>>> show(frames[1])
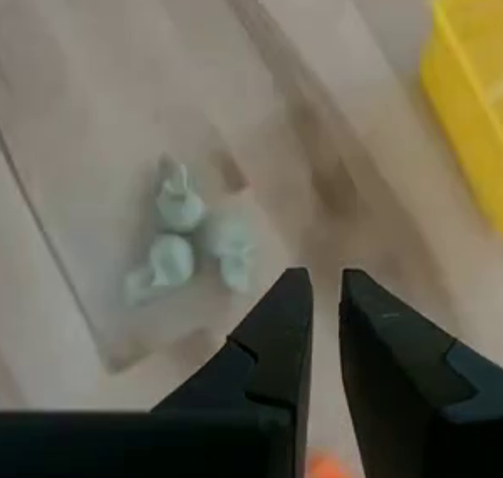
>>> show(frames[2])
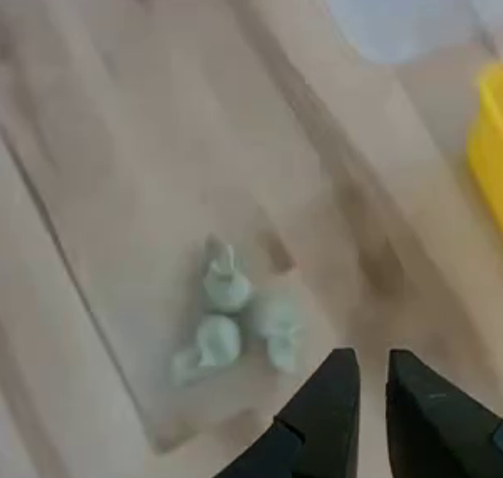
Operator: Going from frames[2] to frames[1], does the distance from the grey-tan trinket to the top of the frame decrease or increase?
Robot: decrease
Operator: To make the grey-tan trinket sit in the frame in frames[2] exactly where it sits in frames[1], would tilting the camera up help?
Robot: no
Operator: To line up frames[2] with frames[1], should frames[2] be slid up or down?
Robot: up
